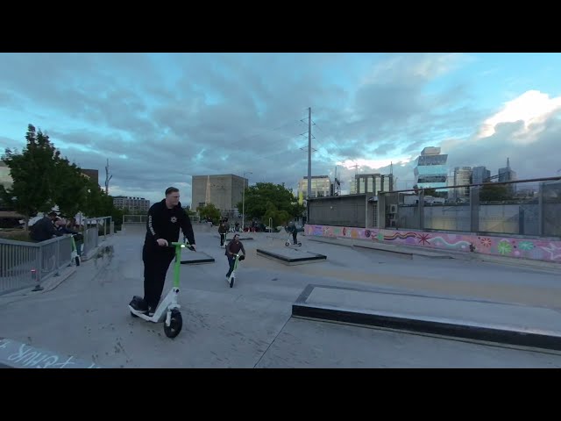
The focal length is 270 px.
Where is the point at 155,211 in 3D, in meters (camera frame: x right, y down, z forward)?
(-1.76, 0.02, 3.77)

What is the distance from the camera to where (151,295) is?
3.87 metres

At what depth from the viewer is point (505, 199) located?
1184 cm

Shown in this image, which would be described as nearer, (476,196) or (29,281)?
(29,281)

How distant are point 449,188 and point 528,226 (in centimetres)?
367

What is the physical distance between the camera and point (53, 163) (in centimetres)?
1376

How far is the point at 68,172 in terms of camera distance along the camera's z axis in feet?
57.4

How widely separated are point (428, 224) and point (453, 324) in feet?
42.4

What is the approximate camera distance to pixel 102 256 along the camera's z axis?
10.9m

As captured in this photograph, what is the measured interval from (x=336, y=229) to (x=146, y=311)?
18634mm

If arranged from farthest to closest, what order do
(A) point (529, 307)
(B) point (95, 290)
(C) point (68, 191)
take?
1. (C) point (68, 191)
2. (B) point (95, 290)
3. (A) point (529, 307)

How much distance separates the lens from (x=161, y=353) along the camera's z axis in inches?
120

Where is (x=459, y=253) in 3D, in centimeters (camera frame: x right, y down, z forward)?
(877, 212, 1307)

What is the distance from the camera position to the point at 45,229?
22.2 ft

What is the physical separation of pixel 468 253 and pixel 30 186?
2128cm

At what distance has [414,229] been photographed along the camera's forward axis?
617 inches

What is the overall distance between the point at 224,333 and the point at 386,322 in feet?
7.45

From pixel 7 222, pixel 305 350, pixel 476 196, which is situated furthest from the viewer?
pixel 7 222

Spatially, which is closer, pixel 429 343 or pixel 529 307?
pixel 429 343

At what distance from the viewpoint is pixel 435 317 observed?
3.84 metres

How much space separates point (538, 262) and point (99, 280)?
15.3 m

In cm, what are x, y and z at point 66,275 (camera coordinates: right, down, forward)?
(-566, 172, 705)
